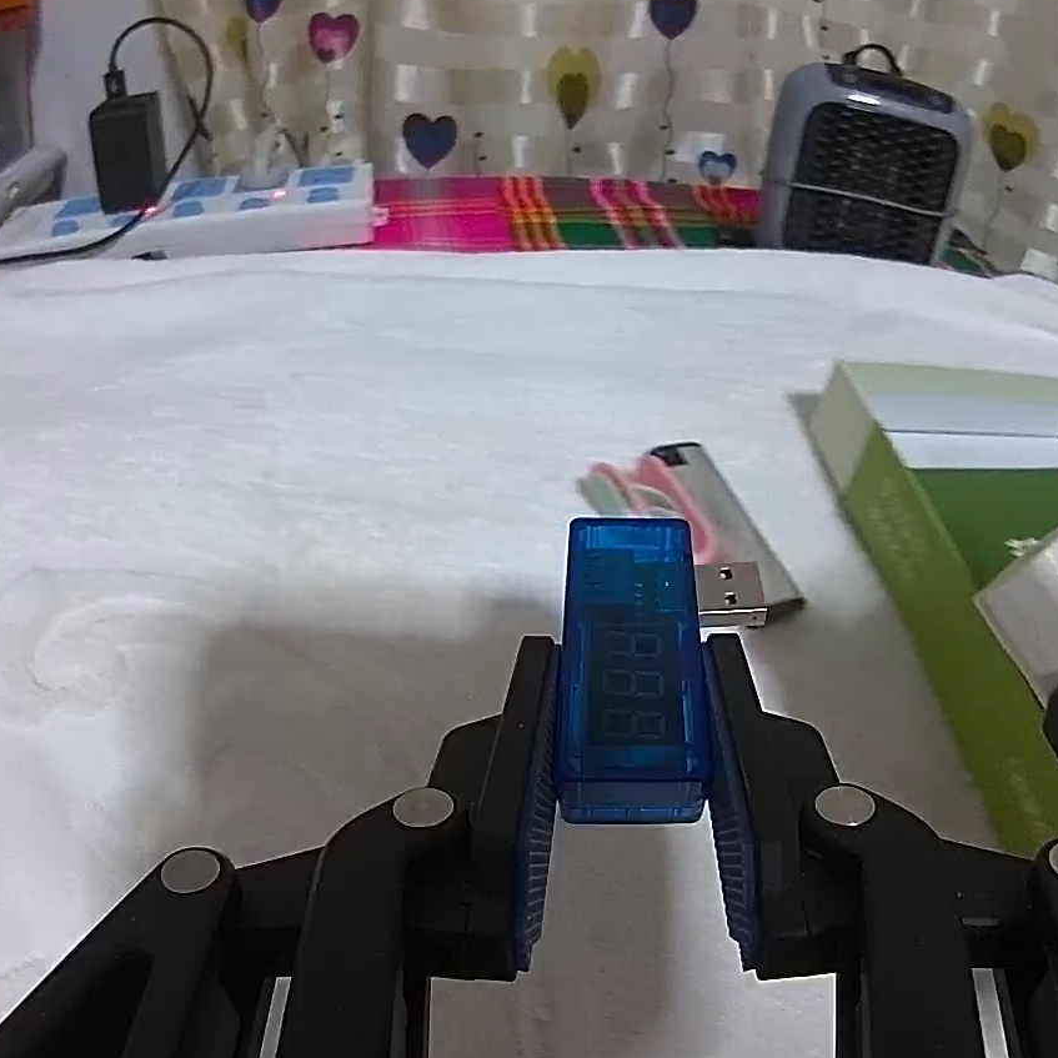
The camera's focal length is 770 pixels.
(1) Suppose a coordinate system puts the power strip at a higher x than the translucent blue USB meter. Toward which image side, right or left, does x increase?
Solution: left
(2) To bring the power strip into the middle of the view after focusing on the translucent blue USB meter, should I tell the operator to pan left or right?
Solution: left
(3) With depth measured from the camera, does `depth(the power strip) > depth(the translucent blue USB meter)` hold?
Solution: yes
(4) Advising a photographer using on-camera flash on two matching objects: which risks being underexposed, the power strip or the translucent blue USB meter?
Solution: the power strip
